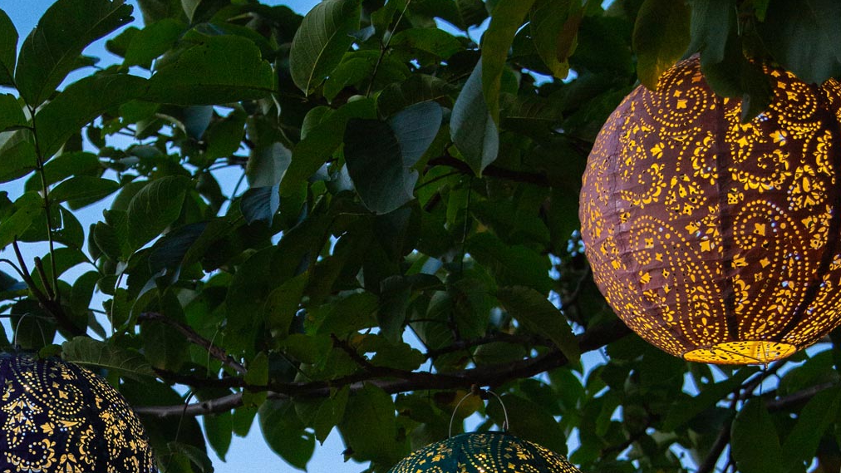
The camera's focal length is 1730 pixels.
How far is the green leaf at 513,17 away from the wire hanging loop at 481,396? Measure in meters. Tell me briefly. Somewhere around 0.7 m.
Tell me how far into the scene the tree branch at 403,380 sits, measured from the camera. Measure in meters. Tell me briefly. Roughly 2.1 m from the viewpoint.
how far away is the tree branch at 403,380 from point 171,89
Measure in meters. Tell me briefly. About 0.5 m.
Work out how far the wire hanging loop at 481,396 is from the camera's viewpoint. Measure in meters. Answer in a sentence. Its depth is about 2.1 m.
